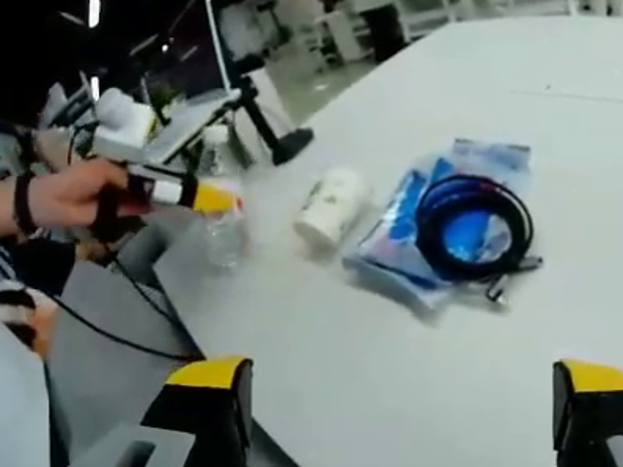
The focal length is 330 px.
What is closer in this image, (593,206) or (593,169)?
(593,206)

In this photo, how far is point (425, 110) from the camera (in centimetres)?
51.5

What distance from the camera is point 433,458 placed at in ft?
0.58

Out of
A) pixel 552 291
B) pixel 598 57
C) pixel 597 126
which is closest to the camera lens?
pixel 552 291

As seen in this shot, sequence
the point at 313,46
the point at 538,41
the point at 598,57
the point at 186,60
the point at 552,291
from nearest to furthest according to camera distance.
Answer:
the point at 552,291
the point at 598,57
the point at 538,41
the point at 186,60
the point at 313,46

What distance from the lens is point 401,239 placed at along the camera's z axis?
0.900 feet

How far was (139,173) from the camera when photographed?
1.065 ft

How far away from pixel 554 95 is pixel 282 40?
16.880 ft

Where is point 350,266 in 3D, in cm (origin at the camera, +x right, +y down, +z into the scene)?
(3.6, 3.2, 31.5)

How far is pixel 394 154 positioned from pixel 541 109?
23.4 cm

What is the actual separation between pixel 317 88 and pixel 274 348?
375.8cm

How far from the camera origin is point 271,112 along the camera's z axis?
2.02m

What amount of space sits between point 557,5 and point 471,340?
2.07 m

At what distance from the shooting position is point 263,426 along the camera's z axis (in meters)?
0.26

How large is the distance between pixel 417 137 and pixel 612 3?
269.7 centimetres

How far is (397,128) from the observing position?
514mm

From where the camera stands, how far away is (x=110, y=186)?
32.4 centimetres

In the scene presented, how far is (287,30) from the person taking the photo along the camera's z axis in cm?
448.4

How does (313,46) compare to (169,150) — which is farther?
(313,46)

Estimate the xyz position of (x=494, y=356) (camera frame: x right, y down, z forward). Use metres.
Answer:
(0.126, 0.093, 0.203)

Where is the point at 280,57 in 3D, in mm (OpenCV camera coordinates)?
(-602, -2689, 4664)

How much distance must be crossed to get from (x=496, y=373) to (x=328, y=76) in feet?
13.85

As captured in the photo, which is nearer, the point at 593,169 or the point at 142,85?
the point at 593,169
